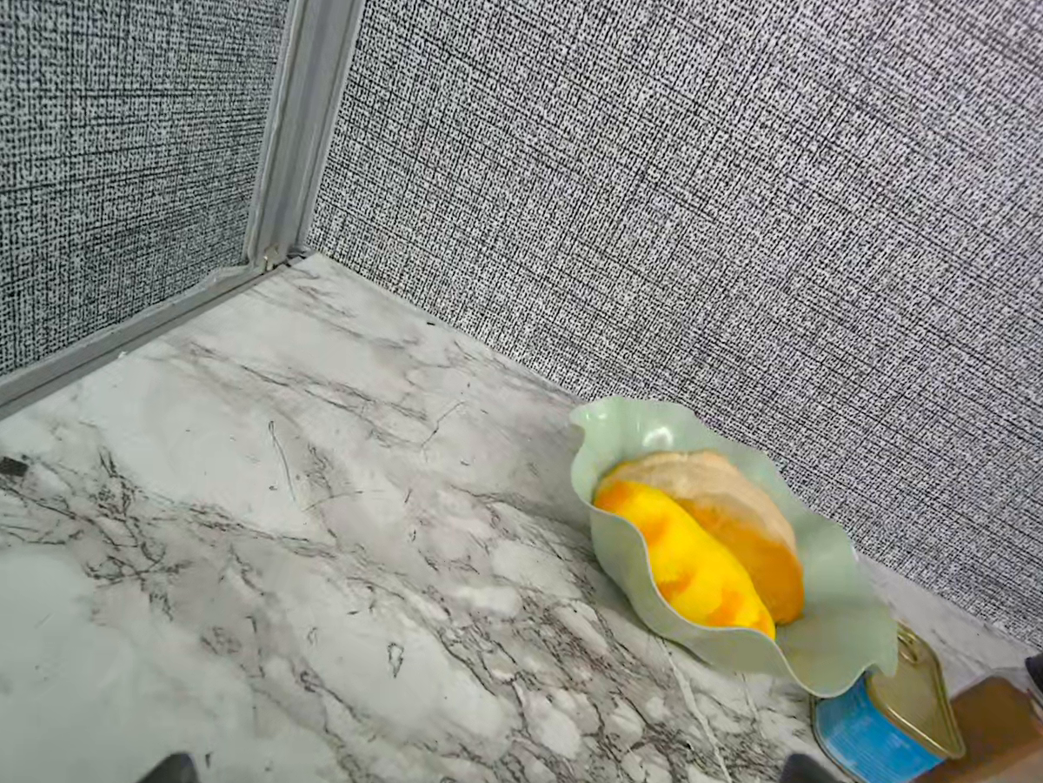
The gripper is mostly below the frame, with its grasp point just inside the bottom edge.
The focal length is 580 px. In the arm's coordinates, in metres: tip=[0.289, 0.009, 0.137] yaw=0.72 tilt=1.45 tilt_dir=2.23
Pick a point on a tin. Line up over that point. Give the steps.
Tin: pixel (885, 728)
Where the gripper would land: below the image
Offset right in the image ~ 0.283 m
Offset up in the image ~ 0.128 m
Image right, in the arm's axes = (cos(yaw), sin(yaw)) = (cos(0.72), sin(0.72)) = (0.752, 0.659)
Image up, in the arm's axes = (-sin(yaw), cos(yaw)) = (-0.659, 0.752)
Move = offset right * image right + offset up * image up = 0.283 * (0.752, 0.659) + 0.128 * (-0.659, 0.752) = (0.128, 0.283) m
New position = tip + move = (0.289, 0.009) + (0.128, 0.283) = (0.417, 0.292) m
Distance to move = sqrt(0.128**2 + 0.283**2) = 0.311 m
Lined up to begin with (within 0.02 m)? 0.311 >= 0.02, so no
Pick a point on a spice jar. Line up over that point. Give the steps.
Spice jar: pixel (1035, 717)
Where the gripper would land: below the image
Offset right in the image ~ 0.342 m
Offset up in the image ~ 0.124 m
Image right, in the arm's axes = (cos(yaw), sin(yaw)) = (cos(0.72), sin(0.72)) = (0.752, 0.659)
Image up, in the arm's axes = (-sin(yaw), cos(yaw)) = (-0.659, 0.752)
Move = offset right * image right + offset up * image up = 0.342 * (0.752, 0.659) + 0.124 * (-0.659, 0.752) = (0.175, 0.319) m
New position = tip + move = (0.289, 0.009) + (0.175, 0.319) = (0.464, 0.328) m
Distance to move = sqrt(0.175**2 + 0.319**2) = 0.364 m
Lined up to begin with (within 0.02 m)? 0.364 >= 0.02, so no
